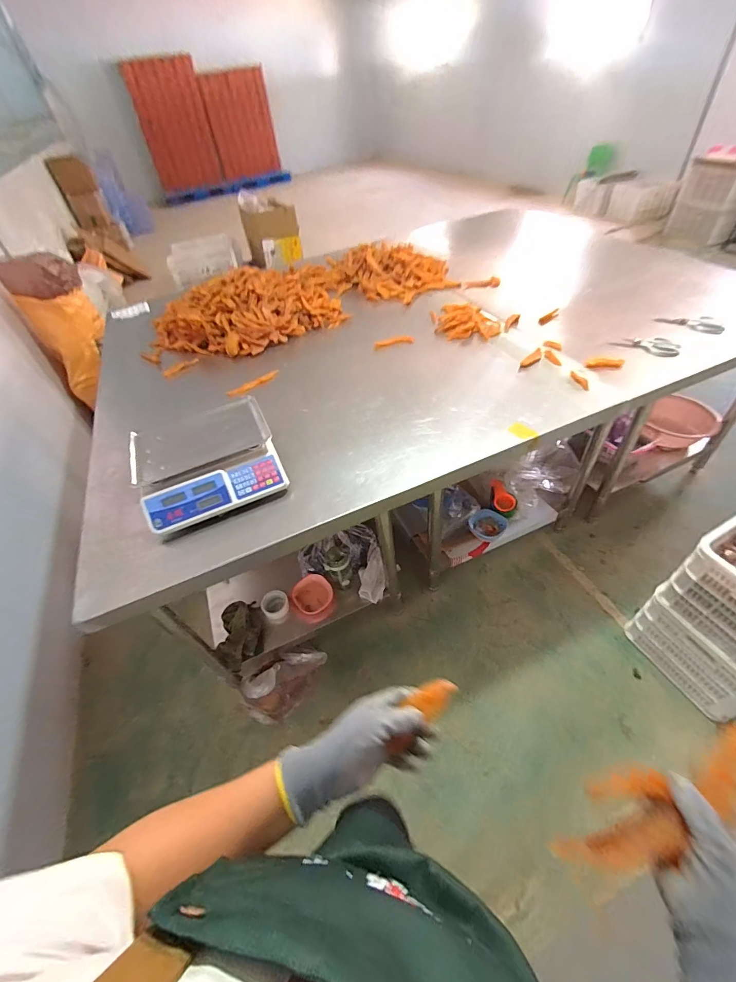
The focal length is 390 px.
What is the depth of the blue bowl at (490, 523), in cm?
152.3
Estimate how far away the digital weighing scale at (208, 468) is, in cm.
100.1
